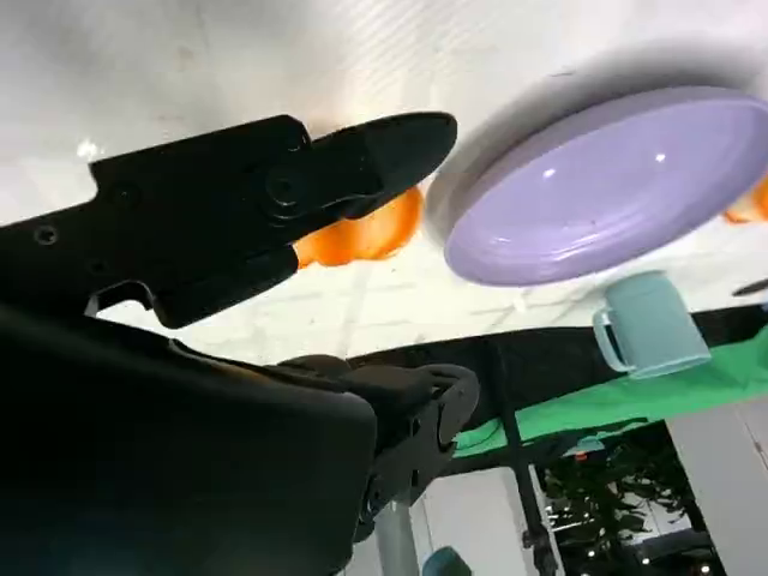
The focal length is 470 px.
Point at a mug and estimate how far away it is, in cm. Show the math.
Location: (660, 341)
Endpoints: (601, 352), (686, 309)
Size in the image = √((686 - 601)² + (352 - 309)²) = 95 px
True size ≈ 9.4 cm
Depth = focal length × true size / size in the image = 470 × 9.4 / 95 = 46.5 cm
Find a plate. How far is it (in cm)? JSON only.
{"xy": [628, 174], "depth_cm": 30.8}
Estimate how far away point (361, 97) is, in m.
0.207
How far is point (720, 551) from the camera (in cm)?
232.1
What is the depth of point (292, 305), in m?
0.406
